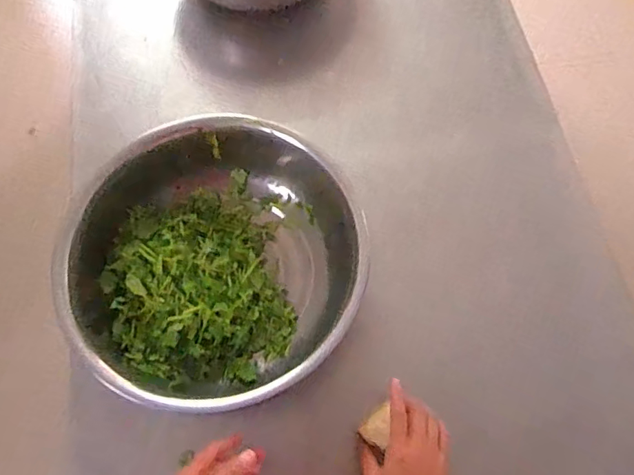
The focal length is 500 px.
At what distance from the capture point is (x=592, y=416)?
0.662m

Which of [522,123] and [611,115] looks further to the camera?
[611,115]

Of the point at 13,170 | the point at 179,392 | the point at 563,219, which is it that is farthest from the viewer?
the point at 13,170

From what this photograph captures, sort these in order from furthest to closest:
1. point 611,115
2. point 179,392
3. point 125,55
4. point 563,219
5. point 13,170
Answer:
point 611,115 > point 13,170 > point 125,55 > point 563,219 > point 179,392

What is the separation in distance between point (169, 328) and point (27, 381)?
1.358m

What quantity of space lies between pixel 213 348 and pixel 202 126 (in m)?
0.298

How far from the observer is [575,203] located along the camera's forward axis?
74.4 cm

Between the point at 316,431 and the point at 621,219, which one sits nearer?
the point at 316,431

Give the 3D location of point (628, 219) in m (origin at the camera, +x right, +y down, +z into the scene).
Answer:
(1.408, -0.082, 2.251)

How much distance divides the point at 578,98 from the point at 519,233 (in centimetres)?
184.5

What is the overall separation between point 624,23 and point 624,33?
0.129 ft

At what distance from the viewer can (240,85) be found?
32.86 inches

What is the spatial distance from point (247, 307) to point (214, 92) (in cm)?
37.9

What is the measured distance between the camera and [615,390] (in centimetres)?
65.8

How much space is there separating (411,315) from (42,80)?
155.5 cm

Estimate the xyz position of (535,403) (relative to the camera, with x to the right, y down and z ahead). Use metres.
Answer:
(0.305, 0.232, 0.697)

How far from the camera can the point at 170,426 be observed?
0.658 meters

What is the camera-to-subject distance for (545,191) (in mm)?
759

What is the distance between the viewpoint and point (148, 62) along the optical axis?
87.0 centimetres

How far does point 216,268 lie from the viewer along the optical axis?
2.193 feet

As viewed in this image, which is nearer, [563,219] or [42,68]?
[563,219]

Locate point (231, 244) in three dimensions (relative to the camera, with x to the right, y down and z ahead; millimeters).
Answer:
(-119, 9, 695)

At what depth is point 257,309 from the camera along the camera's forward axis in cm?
67.5
